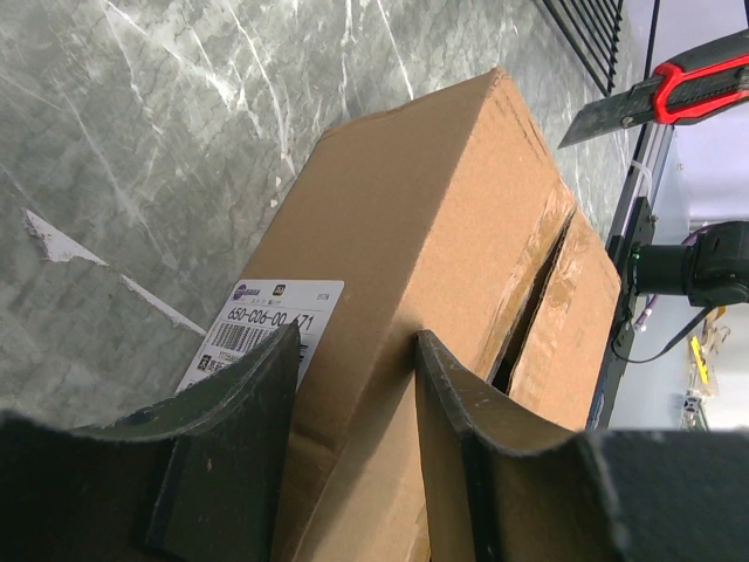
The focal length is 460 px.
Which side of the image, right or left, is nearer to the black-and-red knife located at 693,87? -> right
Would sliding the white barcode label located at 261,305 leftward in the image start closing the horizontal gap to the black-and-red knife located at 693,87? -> no
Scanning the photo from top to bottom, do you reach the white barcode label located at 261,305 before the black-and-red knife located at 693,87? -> no
